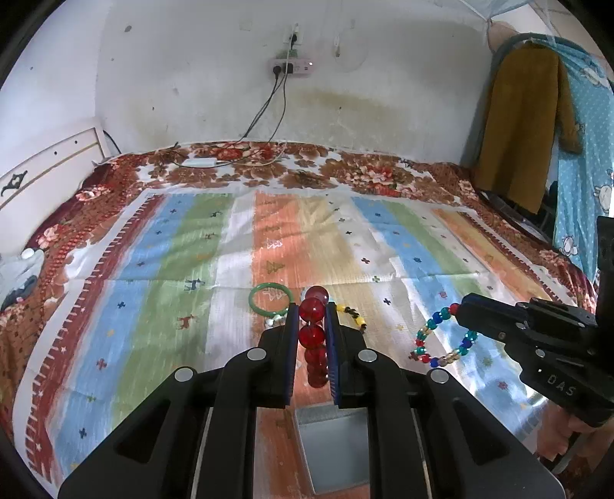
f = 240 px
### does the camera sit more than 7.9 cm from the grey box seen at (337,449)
yes

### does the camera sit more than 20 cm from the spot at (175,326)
yes

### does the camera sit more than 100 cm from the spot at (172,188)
no

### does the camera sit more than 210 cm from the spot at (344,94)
no

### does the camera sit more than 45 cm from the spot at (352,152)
yes

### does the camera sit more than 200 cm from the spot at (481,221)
no

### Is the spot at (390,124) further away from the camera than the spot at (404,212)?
yes

